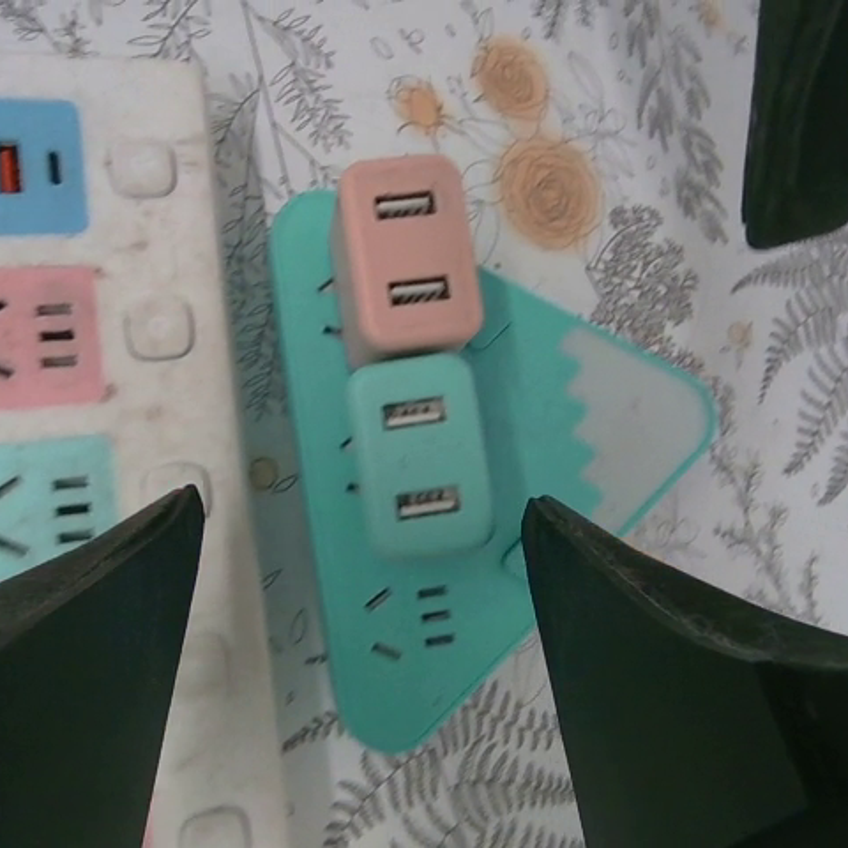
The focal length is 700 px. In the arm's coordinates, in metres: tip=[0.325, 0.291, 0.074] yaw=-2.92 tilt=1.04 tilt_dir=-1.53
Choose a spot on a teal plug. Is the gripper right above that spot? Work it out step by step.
Teal plug: at (410, 460)
Going straight down, the gripper lands at: (361, 510)
Offset right in the picture: about 0.005 m
Offset up in the picture: about 0.010 m
Picture right, in the arm's axes = (cos(yaw), sin(yaw)) = (cos(-2.92), sin(-2.92)) = (-0.976, -0.220)
Picture up, in the arm's axes = (-sin(yaw), cos(yaw)) = (0.220, -0.976)
Move = offset right * picture right + offset up * picture up = 0.005 * (-0.976, -0.220) + 0.010 * (0.220, -0.976) = (-0.003, -0.011) m
New position = tip + move = (0.325, 0.291) + (-0.003, -0.011) = (0.322, 0.280) m
Distance to move = sqrt((-0.003)^2 + (-0.011)^2) = 0.011 m
Lined up (within 0.02 m)? 0.011 < 0.02, so yes
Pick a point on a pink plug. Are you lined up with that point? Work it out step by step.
Pink plug: at (407, 258)
Going straight down, the gripper lands at: (361, 510)
Offset right in the picture: about 0.003 m
Offset up in the picture: about 0.051 m
Picture right, in the arm's axes = (cos(yaw), sin(yaw)) = (cos(-2.92), sin(-2.92)) = (-0.976, -0.220)
Picture up, in the arm's axes = (-sin(yaw), cos(yaw)) = (0.220, -0.976)
Move = offset right * picture right + offset up * picture up = 0.003 * (-0.976, -0.220) + 0.051 * (0.220, -0.976) = (0.008, -0.050) m
New position = tip + move = (0.325, 0.291) + (0.008, -0.050) = (0.333, 0.241) m
Distance to move = sqrt(0.008^2 + (-0.050)^2) = 0.051 m
Lined up (within 0.02 m)? 0.051 >= 0.02, so no
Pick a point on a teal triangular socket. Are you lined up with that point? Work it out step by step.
Teal triangular socket: at (622, 442)
Going straight down, the gripper lands at: (361, 510)
Offset right in the picture: about 0.079 m
Offset up in the picture: about 0.020 m
Picture right, in the arm's axes = (cos(yaw), sin(yaw)) = (cos(-2.92), sin(-2.92)) = (-0.976, -0.220)
Picture up, in the arm's axes = (-sin(yaw), cos(yaw)) = (0.220, -0.976)
Move = offset right * picture right + offset up * picture up = 0.079 * (-0.976, -0.220) + 0.020 * (0.220, -0.976) = (-0.073, -0.037) m
New position = tip + move = (0.325, 0.291) + (-0.073, -0.037) = (0.252, 0.254) m
Distance to move = sqrt((-0.073)^2 + (-0.037)^2) = 0.082 m
Lined up (within 0.02 m)? 0.082 >= 0.02, so no
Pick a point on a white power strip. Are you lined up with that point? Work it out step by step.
White power strip: at (50, 212)
Going straight down, the gripper lands at: (361, 510)
Offset right in the picture: about -0.071 m
Offset up in the picture: about 0.071 m
Picture right, in the arm's axes = (cos(yaw), sin(yaw)) = (cos(-2.92), sin(-2.92)) = (-0.976, -0.220)
Picture up, in the arm's axes = (-sin(yaw), cos(yaw)) = (0.220, -0.976)
Move = offset right * picture right + offset up * picture up = -0.071 * (-0.976, -0.220) + 0.071 * (0.220, -0.976) = (0.085, -0.054) m
New position = tip + move = (0.325, 0.291) + (0.085, -0.054) = (0.410, 0.237) m
Distance to move = sqrt(0.085^2 + (-0.054)^2) = 0.101 m
Lined up (within 0.02 m)? 0.101 >= 0.02, so no
